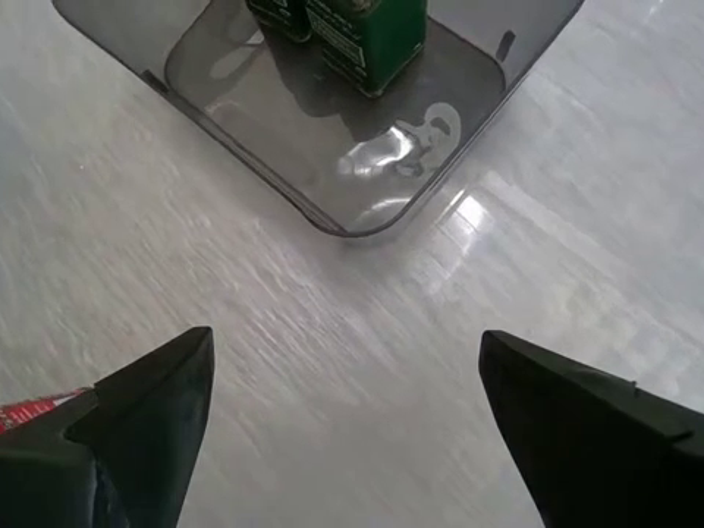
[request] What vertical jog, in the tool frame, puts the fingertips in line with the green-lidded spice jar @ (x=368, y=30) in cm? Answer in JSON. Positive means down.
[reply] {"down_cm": -7.9}
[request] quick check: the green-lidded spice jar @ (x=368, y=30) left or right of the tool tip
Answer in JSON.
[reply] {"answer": "right"}
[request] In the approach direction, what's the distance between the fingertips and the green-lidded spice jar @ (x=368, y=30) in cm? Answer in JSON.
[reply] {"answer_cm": 12.5}
